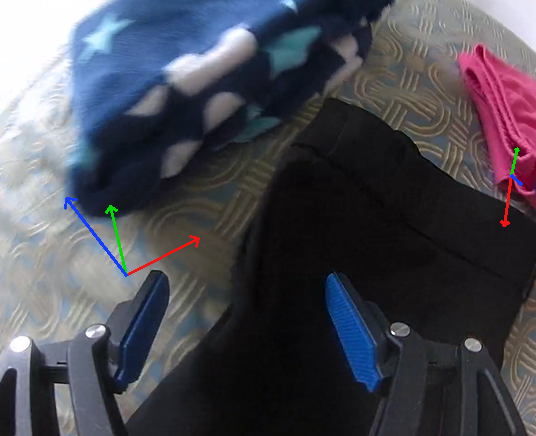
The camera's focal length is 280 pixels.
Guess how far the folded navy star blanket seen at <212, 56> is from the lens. In this image, the depth of the folded navy star blanket seen at <212, 56> is roughly 122 mm.
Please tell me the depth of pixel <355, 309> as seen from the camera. The camera's distance to pixel <355, 309> comes out to 90 mm.
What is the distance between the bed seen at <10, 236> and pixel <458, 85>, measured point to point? The segment joining the bed seen at <10, 236> and pixel <458, 85> has a length of 440 mm.
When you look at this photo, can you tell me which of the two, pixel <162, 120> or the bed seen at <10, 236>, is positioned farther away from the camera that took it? Of the two, pixel <162, 120> and the bed seen at <10, 236>, the farther is the bed seen at <10, 236>.
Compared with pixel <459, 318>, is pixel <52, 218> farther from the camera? yes
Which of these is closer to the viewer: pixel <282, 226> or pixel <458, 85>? Between pixel <282, 226> and pixel <458, 85>, the one closer to the camera is pixel <282, 226>.
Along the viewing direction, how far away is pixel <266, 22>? The distance from the camera to pixel <266, 22> is 129 mm.
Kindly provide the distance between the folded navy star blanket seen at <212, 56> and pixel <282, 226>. From the folded navy star blanket seen at <212, 56> to pixel <282, 226> it is 99 mm.
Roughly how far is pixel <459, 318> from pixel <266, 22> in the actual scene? Pixel <459, 318> and pixel <266, 22> are 214 mm apart.
